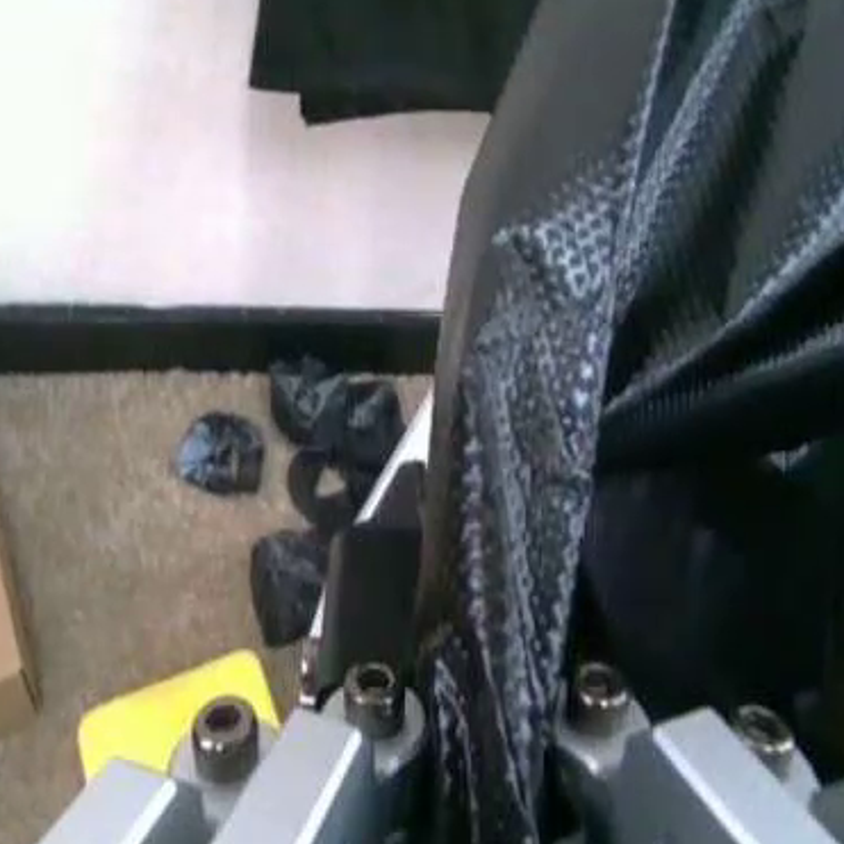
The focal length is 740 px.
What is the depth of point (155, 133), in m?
0.43
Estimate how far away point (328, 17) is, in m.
0.34
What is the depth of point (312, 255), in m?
0.53
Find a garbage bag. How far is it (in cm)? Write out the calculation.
Position in the image: (221, 453)
Edges: (178, 453), (262, 453)
Apparent span = 262 - 178 = 84 px
True span: about 6.2 cm
Distance = focal length * true span / apparent span = 740 * 6.2 / 84 = 54.6 cm
